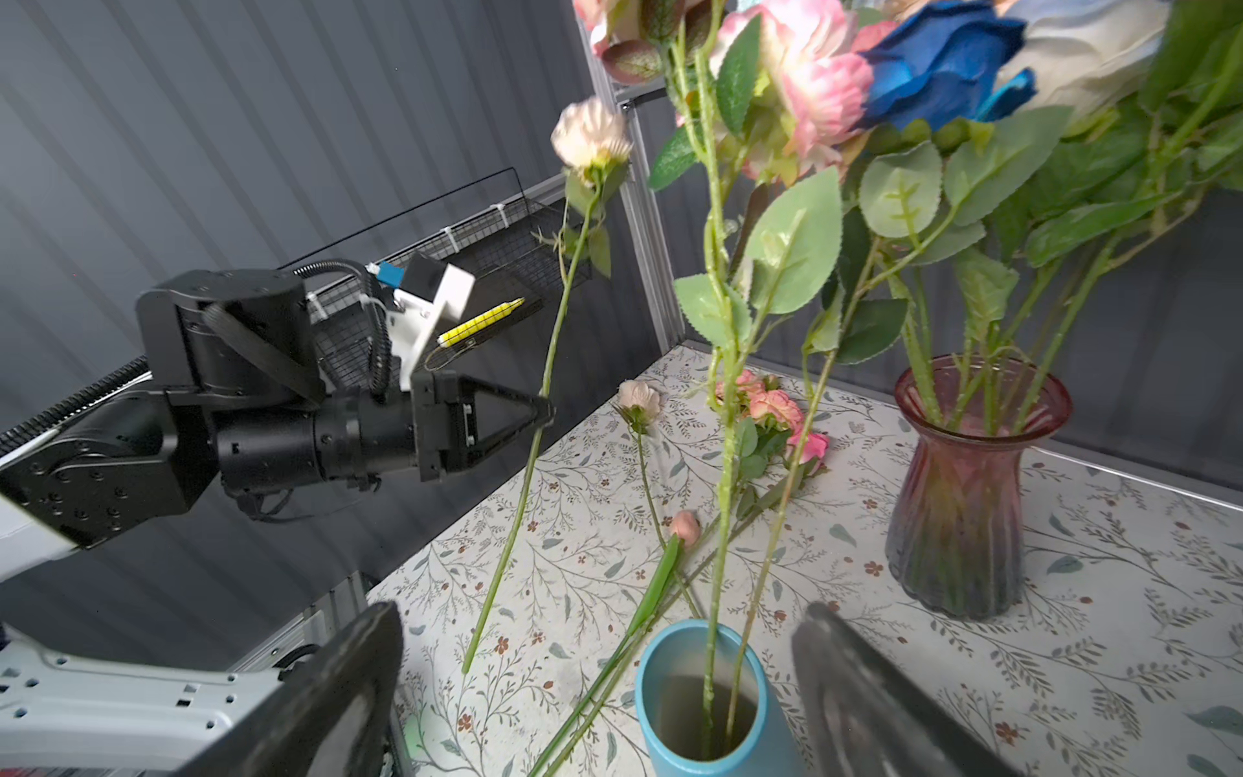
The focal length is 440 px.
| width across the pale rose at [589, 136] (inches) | 2.5 |
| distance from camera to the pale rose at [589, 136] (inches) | 14.1 |
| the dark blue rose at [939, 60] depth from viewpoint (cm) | 16.6 |
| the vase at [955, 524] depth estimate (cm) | 34.7 |
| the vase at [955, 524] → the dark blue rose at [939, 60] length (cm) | 32.4 |
